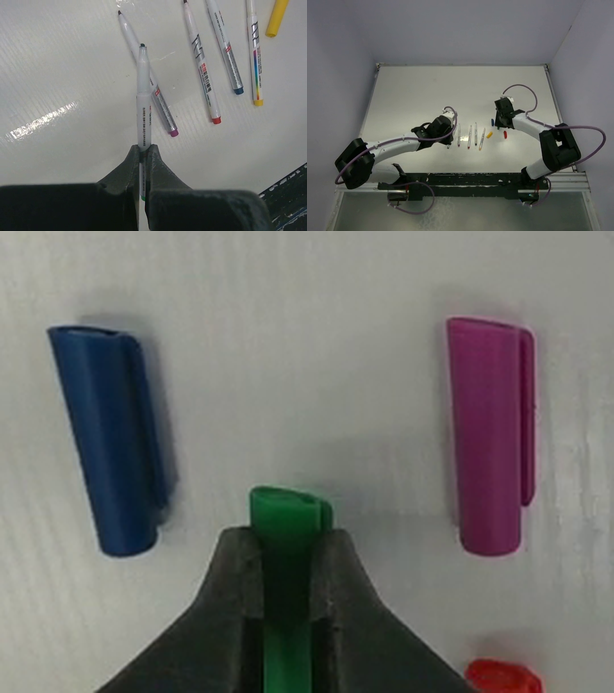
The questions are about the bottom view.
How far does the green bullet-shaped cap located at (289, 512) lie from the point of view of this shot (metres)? 0.143m.
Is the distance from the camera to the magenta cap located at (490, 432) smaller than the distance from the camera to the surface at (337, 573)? Nope.
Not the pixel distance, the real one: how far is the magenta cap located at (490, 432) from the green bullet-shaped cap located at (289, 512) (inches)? 1.4in.
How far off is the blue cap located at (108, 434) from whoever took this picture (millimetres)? 151mm.
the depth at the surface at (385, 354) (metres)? 0.153m.
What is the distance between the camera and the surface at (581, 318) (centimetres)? 15.0cm.
